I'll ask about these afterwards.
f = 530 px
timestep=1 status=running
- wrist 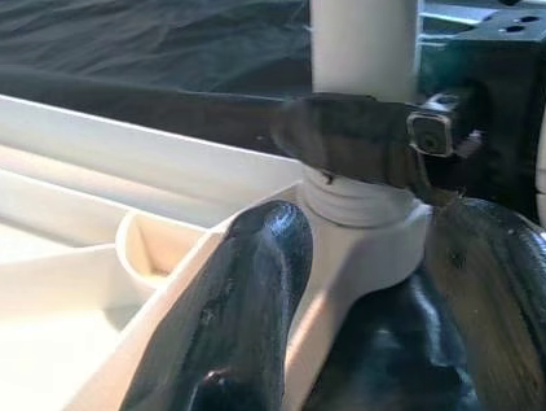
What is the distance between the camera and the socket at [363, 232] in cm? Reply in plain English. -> About 19.6cm.
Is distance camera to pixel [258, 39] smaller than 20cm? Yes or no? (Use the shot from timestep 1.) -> no
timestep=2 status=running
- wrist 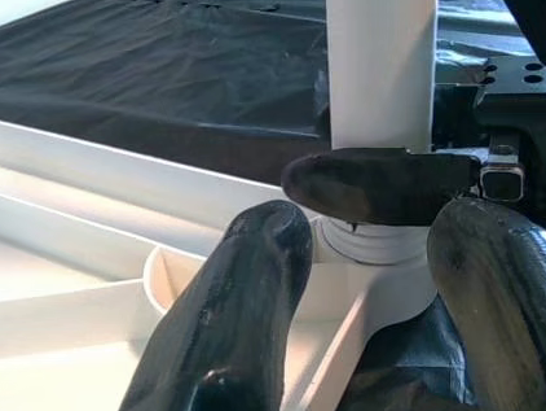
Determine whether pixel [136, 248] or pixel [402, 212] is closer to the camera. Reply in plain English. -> Pixel [402, 212] is closest.
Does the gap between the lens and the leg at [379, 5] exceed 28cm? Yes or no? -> no
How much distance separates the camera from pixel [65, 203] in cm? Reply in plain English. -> About 31.0cm.
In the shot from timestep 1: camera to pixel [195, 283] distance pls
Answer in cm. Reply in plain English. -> Roughly 7.5cm from the viewpoint.
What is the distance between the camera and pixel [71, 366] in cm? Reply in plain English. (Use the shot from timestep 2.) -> Estimated at 21.8cm.
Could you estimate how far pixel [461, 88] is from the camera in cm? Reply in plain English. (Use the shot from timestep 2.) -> Depth: 17.5cm.
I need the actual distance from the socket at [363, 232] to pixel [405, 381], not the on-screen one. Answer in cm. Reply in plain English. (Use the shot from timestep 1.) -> It's about 5.5cm.
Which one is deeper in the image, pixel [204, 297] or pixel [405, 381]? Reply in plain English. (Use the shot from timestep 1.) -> It would be pixel [405, 381].
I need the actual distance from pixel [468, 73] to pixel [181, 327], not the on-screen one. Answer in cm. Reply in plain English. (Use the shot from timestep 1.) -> Estimated: 10.4cm.
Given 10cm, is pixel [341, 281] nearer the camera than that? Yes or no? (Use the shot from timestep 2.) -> no
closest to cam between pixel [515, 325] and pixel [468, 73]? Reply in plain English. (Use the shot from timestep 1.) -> pixel [515, 325]
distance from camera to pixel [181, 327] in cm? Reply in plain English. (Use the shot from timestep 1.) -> Roughly 6.7cm from the viewpoint.
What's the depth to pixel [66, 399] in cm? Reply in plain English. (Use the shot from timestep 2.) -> Around 20.7cm.
